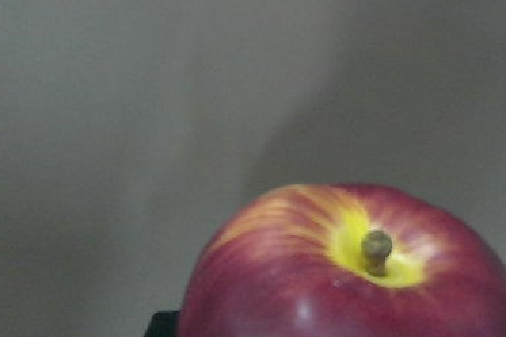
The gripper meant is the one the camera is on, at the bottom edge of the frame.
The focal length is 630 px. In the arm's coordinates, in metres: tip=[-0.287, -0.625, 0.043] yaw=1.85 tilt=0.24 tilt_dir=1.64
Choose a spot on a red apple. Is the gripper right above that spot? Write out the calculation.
Red apple: pixel (346, 307)
Where the gripper would land: (295, 255)
Offset right in the image ≈ -0.009 m, ignoring height (the point only appears right of the landing spot because of the viewpoint)
Offset up in the image ≈ 0.026 m, ignoring height (the point only appears below the landing spot because of the viewpoint)
Image right, in the arm's axes = (cos(yaw), sin(yaw)) = (cos(1.85), sin(1.85)) = (-0.276, 0.961)
Image up, in the arm's axes = (-sin(yaw), cos(yaw)) = (-0.961, -0.276)
Move = offset right × image right + offset up × image up = -0.009 × (-0.276, 0.961) + 0.026 × (-0.961, -0.276) = (-0.023, -0.016) m
Target = tip + move = (-0.287, -0.625) + (-0.023, -0.016) = (-0.310, -0.641) m
Length of the move = √((-0.023)² + (-0.016)²) = 0.028 m
Lined up (within 0.02 m)? 0.028 ≥ 0.02, so no
